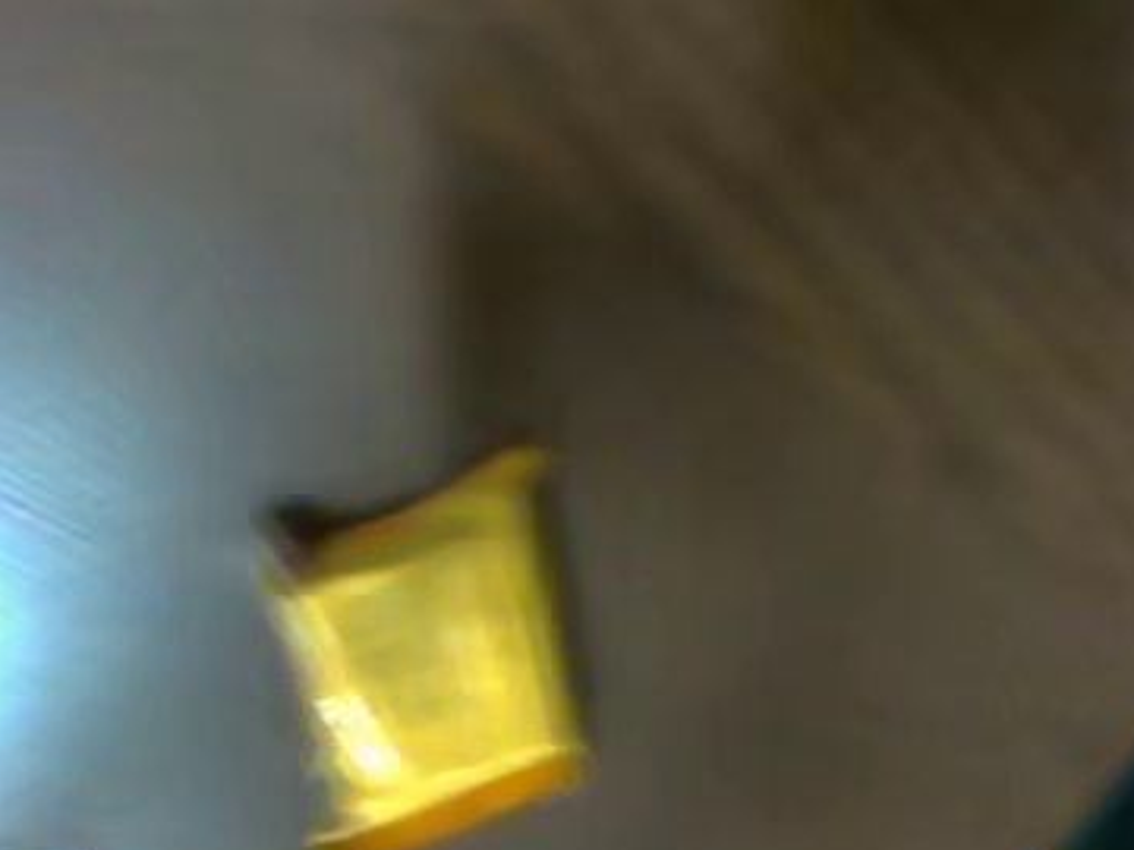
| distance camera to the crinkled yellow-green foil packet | 19.1 cm |
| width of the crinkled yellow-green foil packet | 5.0 cm |
